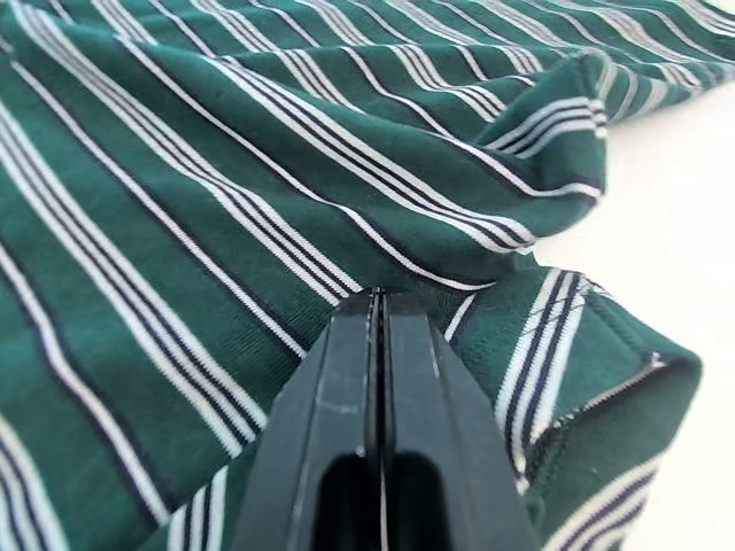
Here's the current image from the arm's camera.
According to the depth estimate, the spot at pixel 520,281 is 99 mm from the camera.
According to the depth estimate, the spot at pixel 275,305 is 95 mm from the camera.
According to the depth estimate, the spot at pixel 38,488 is 87 mm from the camera.
